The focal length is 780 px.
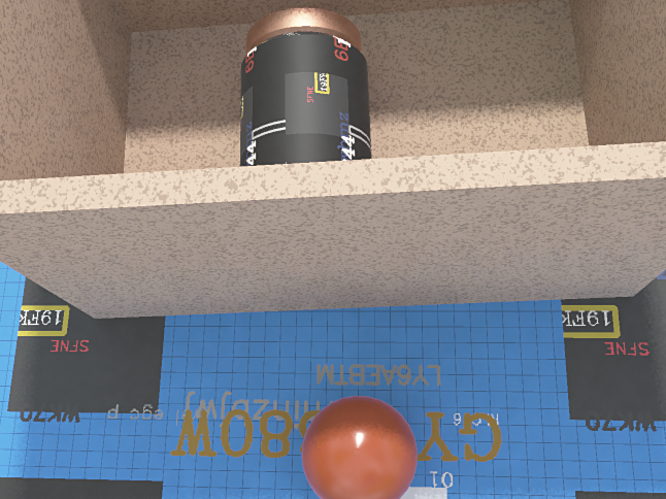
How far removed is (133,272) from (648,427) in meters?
0.271

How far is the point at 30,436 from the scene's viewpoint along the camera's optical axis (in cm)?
42.7

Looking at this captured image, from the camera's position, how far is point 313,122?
0.391 metres

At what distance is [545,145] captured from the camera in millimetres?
454

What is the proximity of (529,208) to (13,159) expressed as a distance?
21.2 centimetres

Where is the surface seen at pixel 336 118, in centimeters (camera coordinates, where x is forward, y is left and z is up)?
(39.6, -0.2, 6.7)

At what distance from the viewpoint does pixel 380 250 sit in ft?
1.101

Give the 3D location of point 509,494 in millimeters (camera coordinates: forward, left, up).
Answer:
(401, -90, -125)

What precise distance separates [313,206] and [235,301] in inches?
5.72

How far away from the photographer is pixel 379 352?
0.427 m

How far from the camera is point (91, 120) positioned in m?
0.419

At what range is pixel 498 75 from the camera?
1.540 feet

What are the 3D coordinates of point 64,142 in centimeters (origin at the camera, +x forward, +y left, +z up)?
(38.1, 13.2, 5.3)

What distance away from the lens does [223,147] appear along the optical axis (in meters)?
0.469

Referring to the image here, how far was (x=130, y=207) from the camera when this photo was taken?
0.280 metres
